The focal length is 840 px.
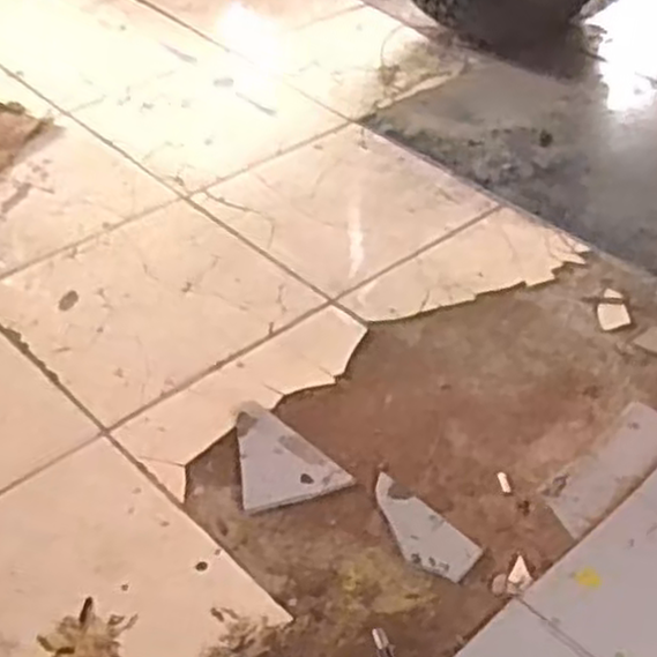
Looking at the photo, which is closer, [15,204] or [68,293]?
[68,293]

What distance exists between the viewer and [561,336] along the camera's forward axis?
49.11 inches

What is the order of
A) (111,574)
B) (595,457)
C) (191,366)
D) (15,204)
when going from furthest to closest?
(15,204) > (191,366) > (595,457) > (111,574)

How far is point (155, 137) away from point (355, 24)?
2.064 feet

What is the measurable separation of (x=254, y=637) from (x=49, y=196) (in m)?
0.98

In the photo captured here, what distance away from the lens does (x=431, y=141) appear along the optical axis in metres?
1.68

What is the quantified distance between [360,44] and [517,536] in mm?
1377

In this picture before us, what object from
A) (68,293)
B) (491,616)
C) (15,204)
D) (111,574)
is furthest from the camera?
(15,204)

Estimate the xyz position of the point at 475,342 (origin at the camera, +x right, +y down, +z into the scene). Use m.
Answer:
(0.219, 0.024, 1.243)

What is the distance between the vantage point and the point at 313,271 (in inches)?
55.39

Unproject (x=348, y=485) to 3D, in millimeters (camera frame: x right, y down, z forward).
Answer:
(26, 199, 1041)

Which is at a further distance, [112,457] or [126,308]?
[126,308]

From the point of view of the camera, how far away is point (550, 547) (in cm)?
95.7

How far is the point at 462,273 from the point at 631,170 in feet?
1.57

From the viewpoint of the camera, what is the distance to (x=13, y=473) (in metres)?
1.09

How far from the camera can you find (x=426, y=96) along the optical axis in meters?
1.83

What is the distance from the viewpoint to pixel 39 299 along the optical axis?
4.496ft

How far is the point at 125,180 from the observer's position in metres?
1.64

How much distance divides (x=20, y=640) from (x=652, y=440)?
0.82 meters

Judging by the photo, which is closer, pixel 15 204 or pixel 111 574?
pixel 111 574

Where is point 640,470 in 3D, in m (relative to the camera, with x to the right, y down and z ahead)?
(0.407, 0.183, 1.044)

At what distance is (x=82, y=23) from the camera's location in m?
2.18

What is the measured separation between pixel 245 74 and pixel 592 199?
81.9 centimetres
